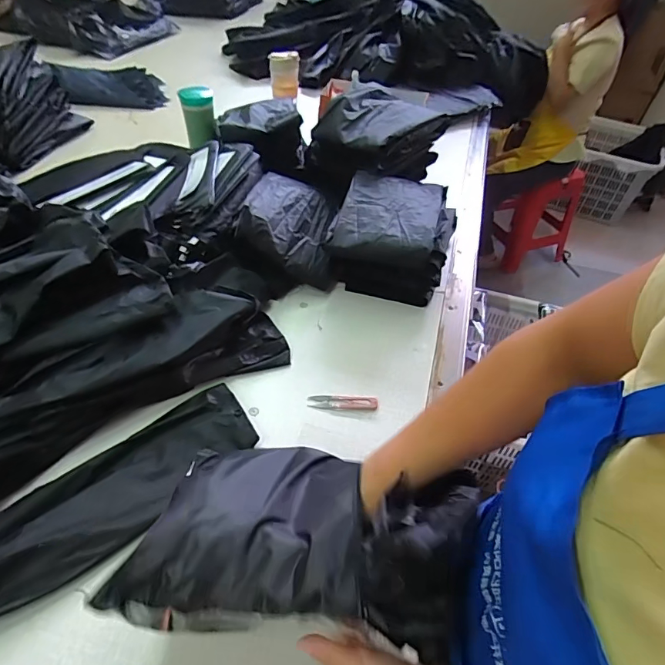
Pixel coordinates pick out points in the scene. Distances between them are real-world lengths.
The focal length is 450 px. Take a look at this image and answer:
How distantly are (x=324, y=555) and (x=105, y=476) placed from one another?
32.9 cm

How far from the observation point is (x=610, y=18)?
1.945 metres

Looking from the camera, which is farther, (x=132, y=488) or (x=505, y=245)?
(x=505, y=245)

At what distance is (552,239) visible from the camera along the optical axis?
2594 millimetres

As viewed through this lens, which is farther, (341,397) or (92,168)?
(92,168)

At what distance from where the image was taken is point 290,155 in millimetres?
1051

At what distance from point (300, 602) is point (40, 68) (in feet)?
4.859

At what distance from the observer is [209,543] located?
0.403 metres

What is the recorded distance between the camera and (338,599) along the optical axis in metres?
0.367

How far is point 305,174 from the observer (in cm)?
109.8

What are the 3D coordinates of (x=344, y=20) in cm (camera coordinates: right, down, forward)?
(5.0, -135.1, 192.8)

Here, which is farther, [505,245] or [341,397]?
[505,245]

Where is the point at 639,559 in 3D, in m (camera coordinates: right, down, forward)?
(0.143, 0.106, 0.207)

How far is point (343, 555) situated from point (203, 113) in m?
1.029

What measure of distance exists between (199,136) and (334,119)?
346mm

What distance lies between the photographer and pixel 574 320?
1.214ft

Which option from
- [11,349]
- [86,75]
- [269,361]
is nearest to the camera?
[11,349]

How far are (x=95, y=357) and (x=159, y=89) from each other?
1.234 m

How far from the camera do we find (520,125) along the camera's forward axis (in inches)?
87.33

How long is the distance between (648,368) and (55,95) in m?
1.460

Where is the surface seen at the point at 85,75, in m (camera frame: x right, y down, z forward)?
(-0.781, -0.813, 1.421)

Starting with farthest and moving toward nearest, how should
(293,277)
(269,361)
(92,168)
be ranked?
(92,168), (293,277), (269,361)

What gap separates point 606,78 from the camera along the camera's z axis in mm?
2026
